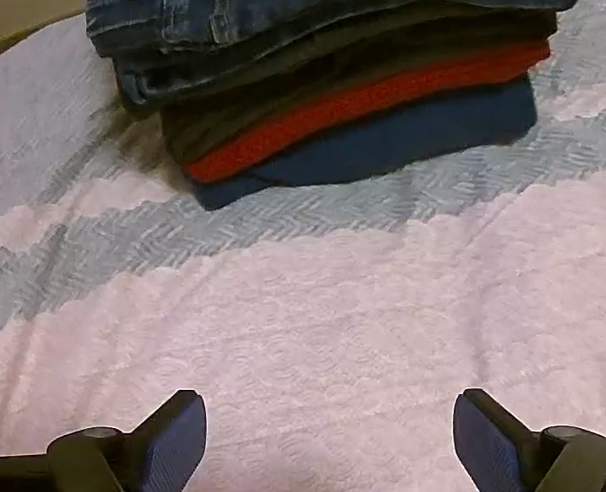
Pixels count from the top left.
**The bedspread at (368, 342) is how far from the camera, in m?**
Approximately 0.414 m.

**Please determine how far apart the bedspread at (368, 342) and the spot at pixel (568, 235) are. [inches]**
Estimated: 6.5 in.

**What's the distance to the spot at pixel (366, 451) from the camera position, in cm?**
About 38.3 cm from the camera.

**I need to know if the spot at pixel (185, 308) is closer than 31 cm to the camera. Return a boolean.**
False

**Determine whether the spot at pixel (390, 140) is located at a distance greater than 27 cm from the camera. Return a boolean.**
True

